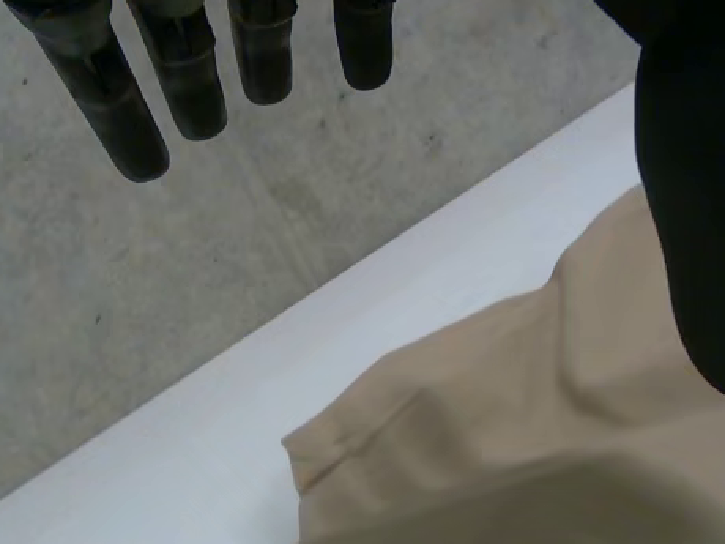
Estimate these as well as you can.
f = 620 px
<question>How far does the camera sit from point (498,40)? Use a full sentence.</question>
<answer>In this image, the depth of point (498,40) is roughly 76.6 centimeters.</answer>
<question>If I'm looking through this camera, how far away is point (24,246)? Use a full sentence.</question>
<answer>Judging by eye, point (24,246) is 60.0 centimeters from the camera.</answer>
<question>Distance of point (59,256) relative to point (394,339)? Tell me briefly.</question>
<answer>Straight-line distance, point (394,339) to point (59,256): 36.1 centimeters.</answer>
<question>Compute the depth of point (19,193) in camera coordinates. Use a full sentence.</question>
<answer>Relative to the camera, point (19,193) sits at a depth of 59.5 centimeters.</answer>
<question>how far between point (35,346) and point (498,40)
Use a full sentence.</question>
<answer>The straight-line distance between point (35,346) and point (498,40) is 62.2 centimeters.</answer>
